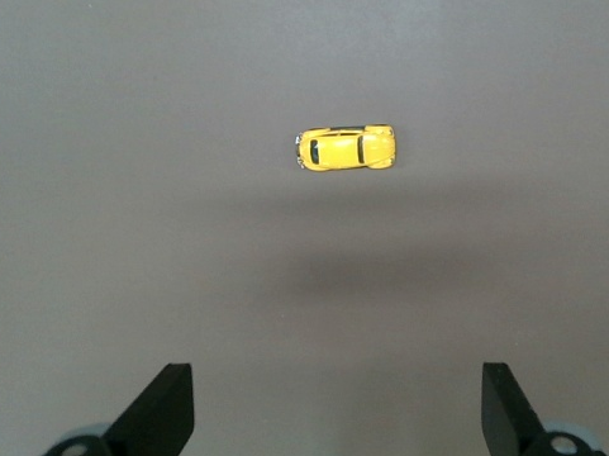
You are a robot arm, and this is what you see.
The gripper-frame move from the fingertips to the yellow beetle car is 4 centimetres to the left, 7 centimetres up and 37 centimetres forward.
